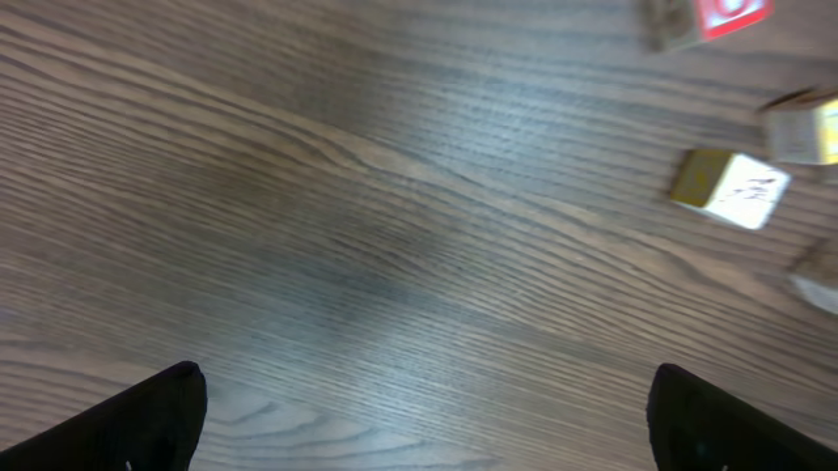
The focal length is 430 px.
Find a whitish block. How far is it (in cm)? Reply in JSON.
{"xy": [731, 187], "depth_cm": 20.0}
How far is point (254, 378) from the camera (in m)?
0.245
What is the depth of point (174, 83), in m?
0.203
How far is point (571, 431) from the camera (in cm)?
26.6
